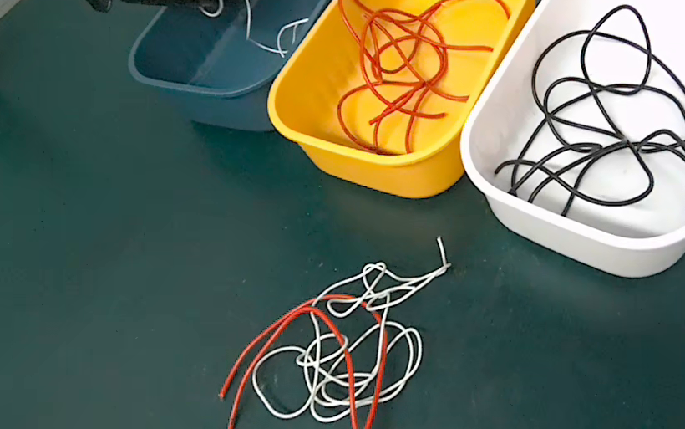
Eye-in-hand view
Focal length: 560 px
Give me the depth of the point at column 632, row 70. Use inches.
16.5
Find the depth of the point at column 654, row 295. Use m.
0.334
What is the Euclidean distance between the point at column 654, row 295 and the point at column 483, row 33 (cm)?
27.4
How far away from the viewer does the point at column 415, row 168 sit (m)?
0.395
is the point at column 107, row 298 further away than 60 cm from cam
no
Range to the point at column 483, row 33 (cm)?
49.9
